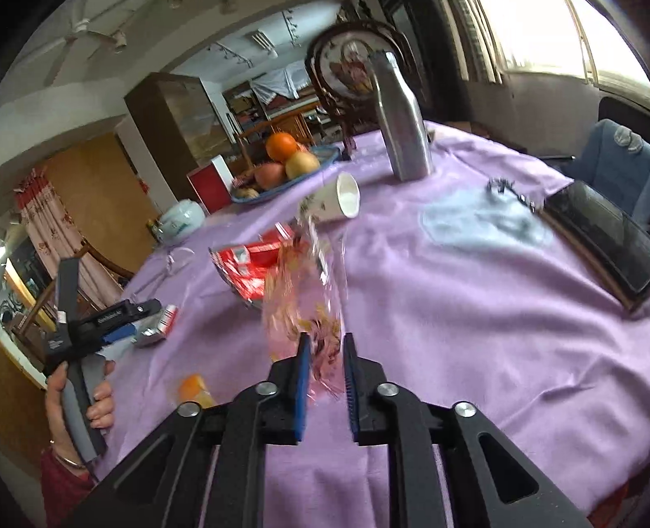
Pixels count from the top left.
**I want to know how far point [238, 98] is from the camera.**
374.9 cm from the camera.

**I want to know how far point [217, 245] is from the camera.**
45.8 cm from the camera.

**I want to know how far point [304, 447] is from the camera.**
13.1 cm from the camera.

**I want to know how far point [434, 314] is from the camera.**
18.1 cm from the camera.

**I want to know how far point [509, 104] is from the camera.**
92.1 cm from the camera.

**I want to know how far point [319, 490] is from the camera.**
10.2 cm from the camera.

